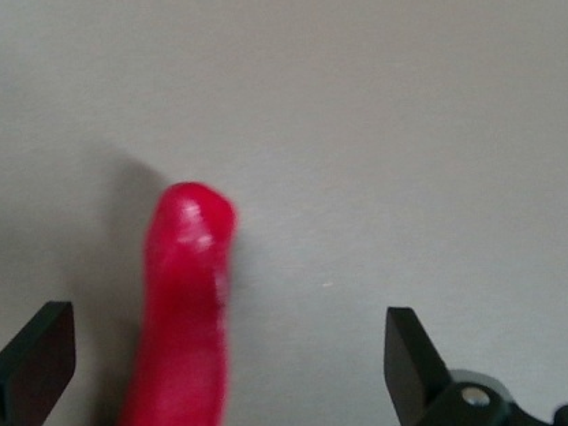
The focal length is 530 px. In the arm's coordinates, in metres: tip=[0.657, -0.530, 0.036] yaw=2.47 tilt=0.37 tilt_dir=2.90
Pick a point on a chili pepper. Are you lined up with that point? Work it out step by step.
Chili pepper: pixel (182, 343)
Spot straight below the gripper: (223, 329)
Gap right in the image ~ -0.014 m
Gap up in the image ~ -0.002 m
Image right, in the arm's axes = (cos(yaw), sin(yaw)) = (cos(2.47), sin(2.47)) = (-0.783, 0.622)
Image up, in the arm's axes = (-sin(yaw), cos(yaw)) = (-0.622, -0.783)
Move = gap right * image right + gap up * image up = -0.014 * (-0.783, 0.622) + (-0.002) * (-0.622, -0.783) = (0.012, -0.007) m
Target = tip + move = (0.657, -0.530) + (0.012, -0.007) = (0.669, -0.537) m
Length of the move = sqrt(0.012**2 + (-0.007)**2) = 0.014 m
Lined up (within 0.02 m)? 0.014 < 0.02, so yes
